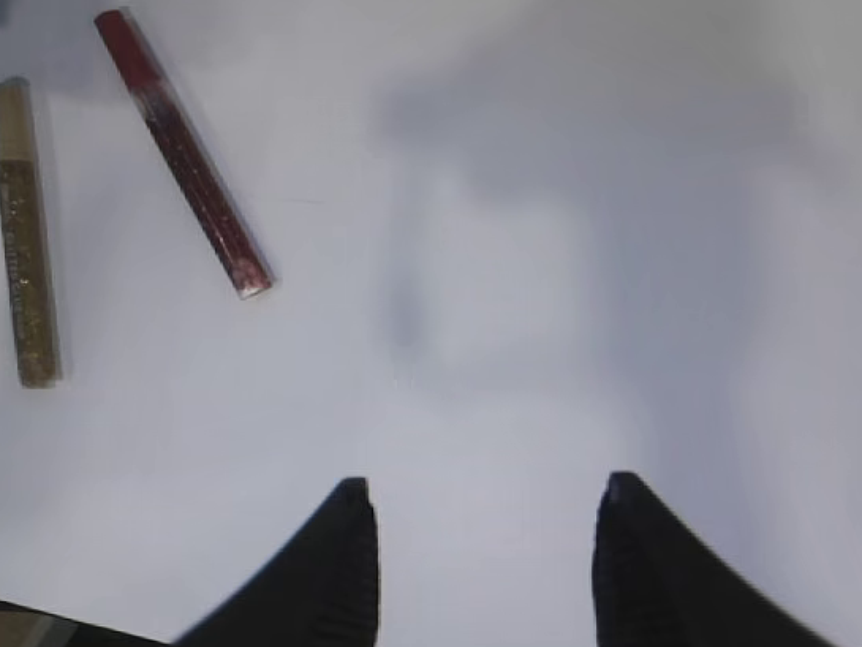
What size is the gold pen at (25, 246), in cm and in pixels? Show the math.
True span ≈ 13.1 cm
Edge pixels: (7, 80), (41, 387)
Span in the image = √((41 - 7)² + (387 - 80)²) = 309 px
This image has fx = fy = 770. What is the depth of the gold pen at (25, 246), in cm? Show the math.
Depth = focal length × true span / span in the image = 770 × 13.1 / 309 = 32.6 cm
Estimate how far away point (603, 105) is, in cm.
32.6
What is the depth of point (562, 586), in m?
0.34
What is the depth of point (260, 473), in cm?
34.8
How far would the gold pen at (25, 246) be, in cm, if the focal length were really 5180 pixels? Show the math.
Depth = focal length × true span / span in the image = 5180 × 13.1 / 309 = 219.6 cm
